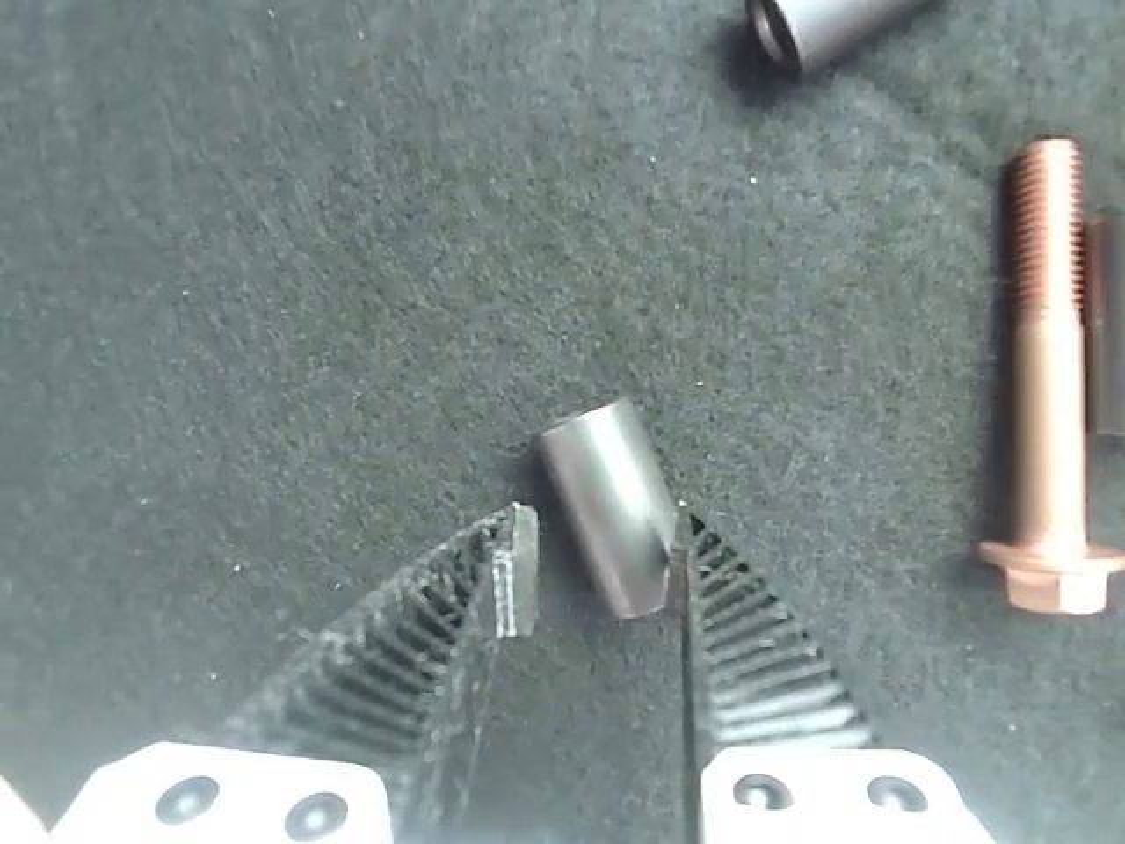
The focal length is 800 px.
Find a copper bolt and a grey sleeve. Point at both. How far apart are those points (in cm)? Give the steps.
Copper bolt: pixel (1050, 370), depth ≈ 14.7 cm
Grey sleeve: pixel (607, 507), depth ≈ 14.0 cm
Difference in the image plane ≈ 8.5 cm
Depth difference = 14.7 - 14.0 = 0.7 cm
Distance = sqrt(difference in the image plane^2 + depth difference^2) = sqrt(8.5^2 + 0.7^2) = 8.5 cm
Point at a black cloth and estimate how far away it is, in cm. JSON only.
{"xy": [266, 264], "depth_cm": 17.0}
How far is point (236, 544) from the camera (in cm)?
17.2
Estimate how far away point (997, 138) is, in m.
0.149
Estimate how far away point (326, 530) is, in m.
0.170
